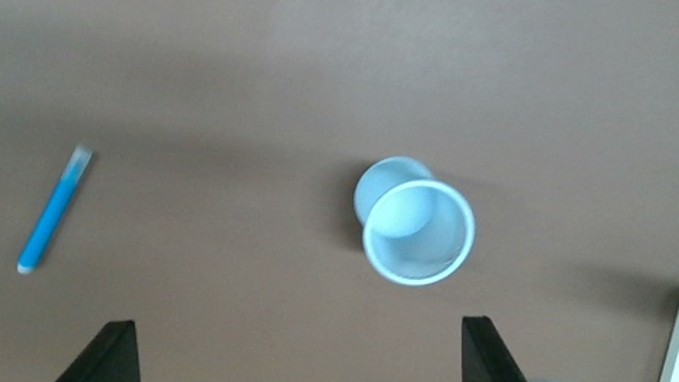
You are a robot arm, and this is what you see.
**Question:** Forward gap along the approach axis between gripper tips and the blue marker at <67, 185>?
**Answer:** 34.2 cm

**Question:** Forward gap along the approach axis between gripper tips and the pale blue cup at <416, 220>?
**Answer:** 36.3 cm

**Question:** The gripper needs to line up with the pale blue cup at <416, 220>; what side-to-side move does that take?
**Answer:** right 9.1 cm

